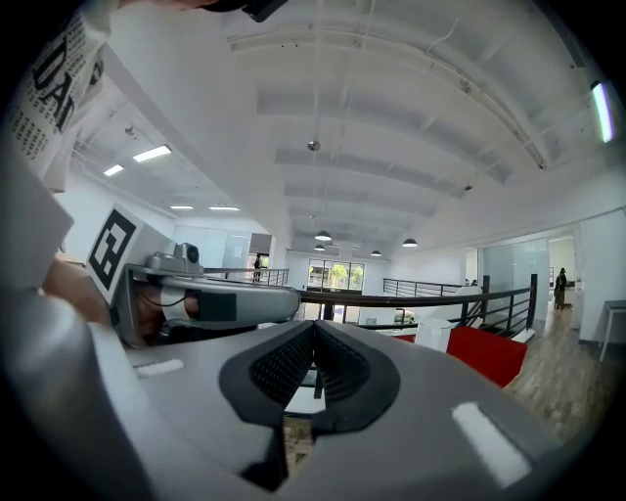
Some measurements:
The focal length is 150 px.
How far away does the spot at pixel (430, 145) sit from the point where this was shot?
2.014 m

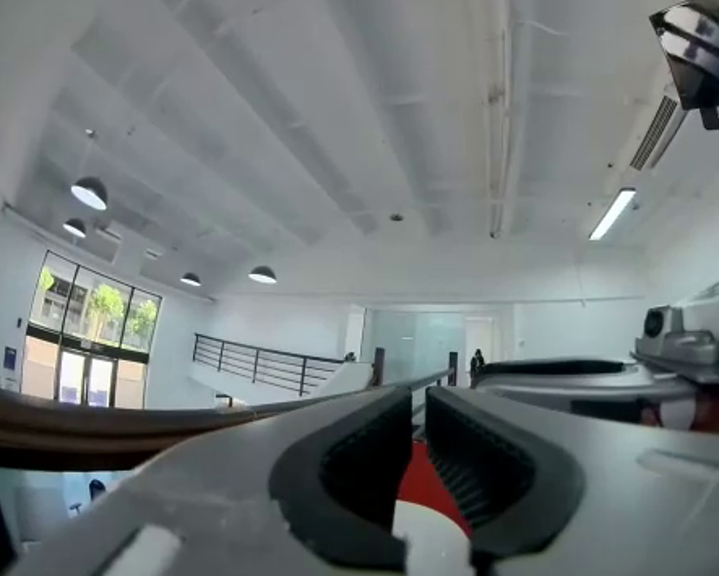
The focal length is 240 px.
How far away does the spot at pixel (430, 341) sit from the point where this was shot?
5.819 m

